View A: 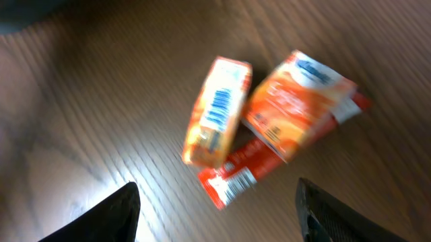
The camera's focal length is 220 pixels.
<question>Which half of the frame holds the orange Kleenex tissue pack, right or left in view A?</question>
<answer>right</answer>
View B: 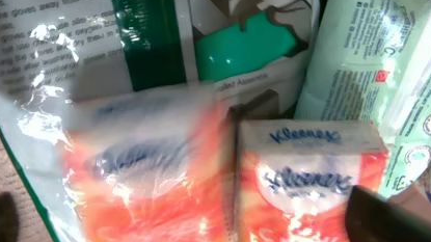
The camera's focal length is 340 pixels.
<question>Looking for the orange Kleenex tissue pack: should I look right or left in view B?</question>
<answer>left</answer>
